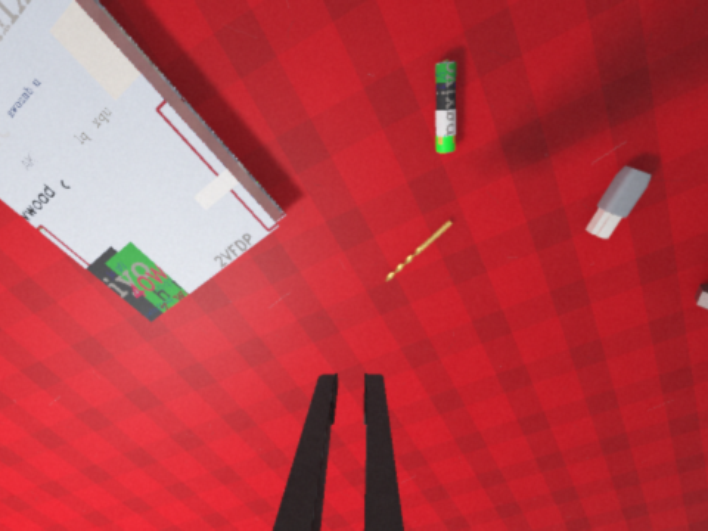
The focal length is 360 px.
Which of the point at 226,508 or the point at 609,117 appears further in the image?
the point at 226,508

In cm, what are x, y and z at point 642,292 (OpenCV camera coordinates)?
(19.9, 1.9, 24.4)

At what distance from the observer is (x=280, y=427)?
323mm

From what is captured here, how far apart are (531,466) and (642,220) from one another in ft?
0.800

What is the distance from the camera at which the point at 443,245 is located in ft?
0.775

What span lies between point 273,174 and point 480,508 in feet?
1.240

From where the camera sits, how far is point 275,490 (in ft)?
1.201

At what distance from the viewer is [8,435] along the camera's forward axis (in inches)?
13.57

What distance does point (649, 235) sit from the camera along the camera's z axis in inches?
8.87

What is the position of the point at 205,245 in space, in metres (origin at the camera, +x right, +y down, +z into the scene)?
(-0.089, -0.012, 0.222)

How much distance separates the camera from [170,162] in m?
0.201

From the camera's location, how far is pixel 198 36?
19.1 centimetres

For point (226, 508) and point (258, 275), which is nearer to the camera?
point (258, 275)

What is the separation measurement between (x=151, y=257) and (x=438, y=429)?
26.3 cm

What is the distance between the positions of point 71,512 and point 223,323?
1.056 ft

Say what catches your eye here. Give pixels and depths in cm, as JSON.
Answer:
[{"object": "plug", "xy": [618, 201], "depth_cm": 20.4}, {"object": "book", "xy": [83, 142], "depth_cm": 19.8}, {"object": "battery", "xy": [446, 105], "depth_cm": 18.9}]

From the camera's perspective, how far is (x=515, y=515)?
369 mm

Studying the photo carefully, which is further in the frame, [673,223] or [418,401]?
[418,401]
